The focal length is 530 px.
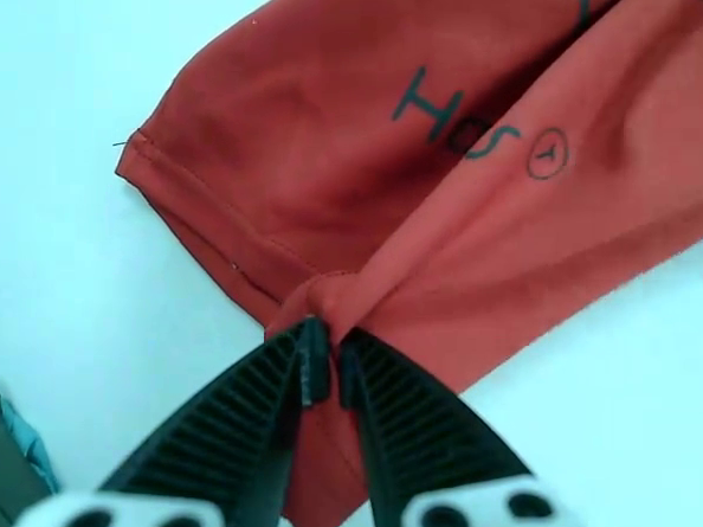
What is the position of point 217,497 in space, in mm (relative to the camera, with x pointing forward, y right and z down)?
(79, -20, 35)

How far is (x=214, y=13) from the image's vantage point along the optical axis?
199 millimetres

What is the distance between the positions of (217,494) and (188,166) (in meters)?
0.141

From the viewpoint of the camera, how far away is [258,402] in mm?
101

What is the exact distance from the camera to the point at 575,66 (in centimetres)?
13.3

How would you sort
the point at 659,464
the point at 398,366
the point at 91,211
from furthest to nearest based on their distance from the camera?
the point at 91,211, the point at 659,464, the point at 398,366

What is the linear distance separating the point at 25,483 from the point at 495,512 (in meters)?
0.220

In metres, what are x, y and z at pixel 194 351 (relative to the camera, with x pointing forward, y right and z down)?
(0.210, -0.061, 0.034)

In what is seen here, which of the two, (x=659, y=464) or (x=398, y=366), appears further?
(x=659, y=464)

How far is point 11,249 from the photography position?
24.6cm

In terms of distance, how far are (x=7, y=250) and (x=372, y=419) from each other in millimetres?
222

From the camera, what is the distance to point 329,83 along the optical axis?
0.540ft

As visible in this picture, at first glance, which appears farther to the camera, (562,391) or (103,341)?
(103,341)

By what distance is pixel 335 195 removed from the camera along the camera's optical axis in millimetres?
172

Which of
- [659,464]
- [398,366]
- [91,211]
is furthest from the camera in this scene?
[91,211]

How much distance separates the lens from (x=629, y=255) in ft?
0.462

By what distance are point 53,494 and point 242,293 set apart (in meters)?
0.127

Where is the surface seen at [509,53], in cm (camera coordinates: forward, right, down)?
(14.5, 4.3, -5.7)

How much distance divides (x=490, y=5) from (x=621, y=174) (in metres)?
0.057

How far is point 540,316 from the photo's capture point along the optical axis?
147mm

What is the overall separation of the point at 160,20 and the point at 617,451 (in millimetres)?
219

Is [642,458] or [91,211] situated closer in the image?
[642,458]

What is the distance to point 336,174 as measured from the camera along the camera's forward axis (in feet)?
0.553
